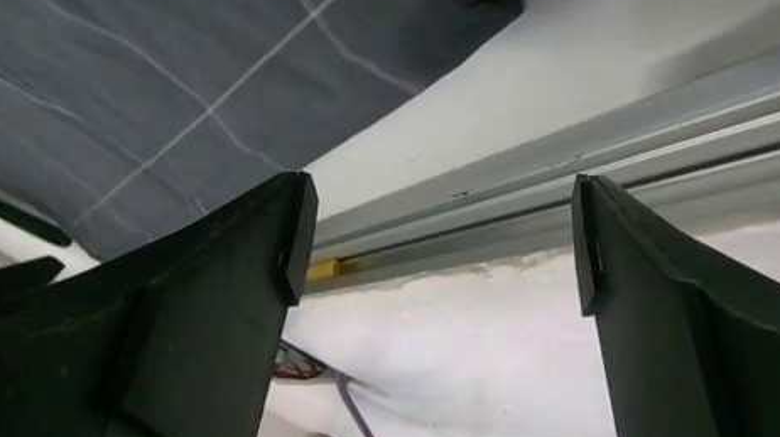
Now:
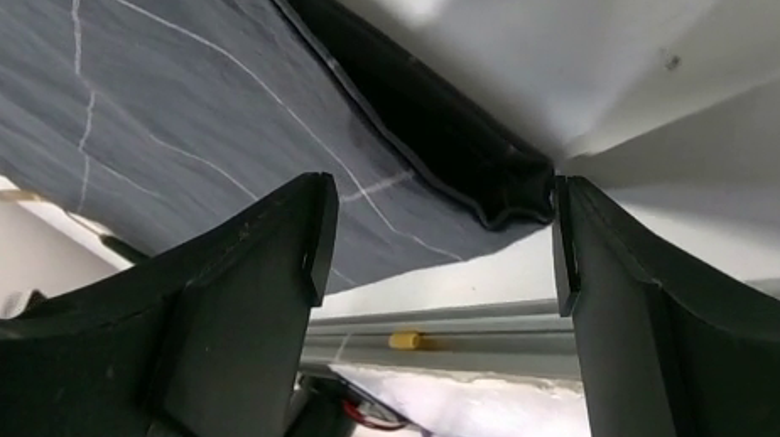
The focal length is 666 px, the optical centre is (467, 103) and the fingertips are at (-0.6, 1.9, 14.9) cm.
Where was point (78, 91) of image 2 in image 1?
out of view
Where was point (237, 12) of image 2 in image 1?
out of view
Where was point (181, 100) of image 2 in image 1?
out of view
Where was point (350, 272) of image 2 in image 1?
[280, 154]
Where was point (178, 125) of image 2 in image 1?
out of view
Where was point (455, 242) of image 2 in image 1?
[418, 46]
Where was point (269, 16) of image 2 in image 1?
out of view
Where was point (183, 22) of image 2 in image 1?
out of view
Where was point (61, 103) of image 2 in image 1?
out of view
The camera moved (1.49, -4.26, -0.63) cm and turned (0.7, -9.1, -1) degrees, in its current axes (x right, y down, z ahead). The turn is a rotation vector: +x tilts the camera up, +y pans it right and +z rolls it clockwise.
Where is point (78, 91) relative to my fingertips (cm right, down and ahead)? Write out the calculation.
Same point in image 1: out of view, so can't triangulate
Estimated depth ≈ 23.9 cm
Right of the camera = (x − centre x) × depth / focal length = (78 − 467) × 23.9 / 666 = -14.0 cm
Down from the camera = (y − centre y) × depth / focal length = (91 − 103) × 23.9 / 666 = -0.4 cm
Offset = (right, down, depth) − fingertips = (-14.0, -0.4, 23.9) − (-0.6, 1.9, 14.9) = (-13.4, -2.3, 9.0) cm
Between the fingers? no
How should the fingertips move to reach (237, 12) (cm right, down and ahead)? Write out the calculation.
Same point in image 1: out of view, so can't triangulate
Estimated depth ≈ 13.9 cm
Right of the camera = (x − centre x) × depth / focal length = (237 − 467) × 13.9 / 666 = -4.8 cm
Down from the camera = (y − centre y) × depth / focal length = (12 − 103) × 13.9 / 666 = -1.9 cm
Offset = (right, down, depth) − fingertips = (-4.8, -1.9, 13.9) − (-0.6, 1.9, 14.9) = (-4.2, -3.8, -1.0) cm
Between the fingers? no
